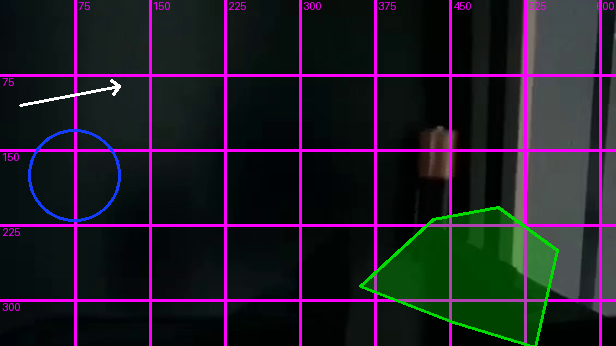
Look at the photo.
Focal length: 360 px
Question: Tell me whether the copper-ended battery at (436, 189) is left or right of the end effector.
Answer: Right

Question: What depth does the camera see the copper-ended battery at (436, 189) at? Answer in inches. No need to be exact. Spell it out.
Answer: Five inches

